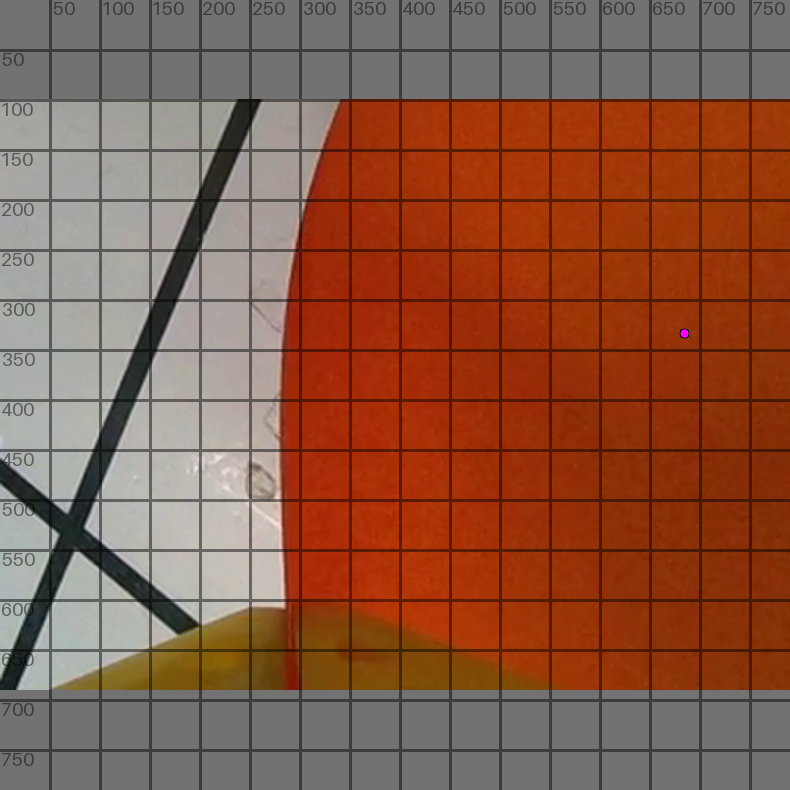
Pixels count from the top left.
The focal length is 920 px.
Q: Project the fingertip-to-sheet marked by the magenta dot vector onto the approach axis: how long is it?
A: 2.7 cm
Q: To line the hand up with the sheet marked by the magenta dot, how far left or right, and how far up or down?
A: 4.7 cm to the right, 2.3 cm up
